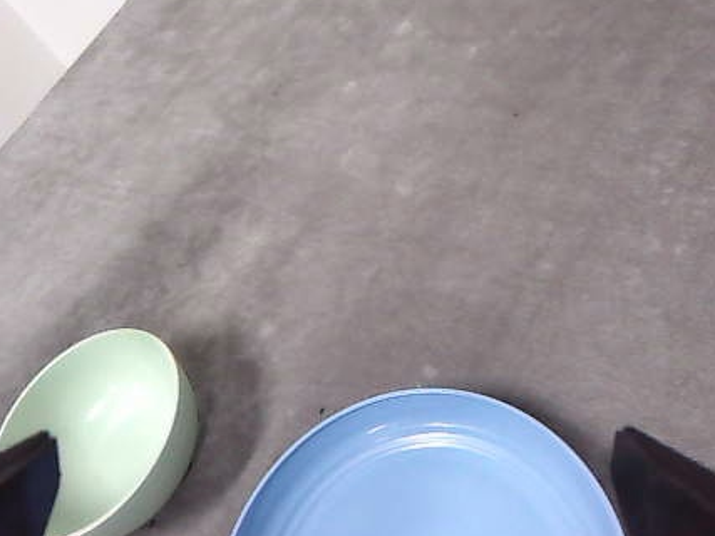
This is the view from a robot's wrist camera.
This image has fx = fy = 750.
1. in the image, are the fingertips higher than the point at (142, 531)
yes
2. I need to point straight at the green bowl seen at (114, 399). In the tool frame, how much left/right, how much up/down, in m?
left: 0.147m and down: 0.189m
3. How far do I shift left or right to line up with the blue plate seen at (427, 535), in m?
right: 0.045m
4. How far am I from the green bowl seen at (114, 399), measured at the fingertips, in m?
0.412m
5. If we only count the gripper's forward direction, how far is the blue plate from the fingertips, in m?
0.196m
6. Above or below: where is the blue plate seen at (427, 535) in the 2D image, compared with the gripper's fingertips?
below
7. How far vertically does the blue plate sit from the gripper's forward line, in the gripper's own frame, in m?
down: 0.183m
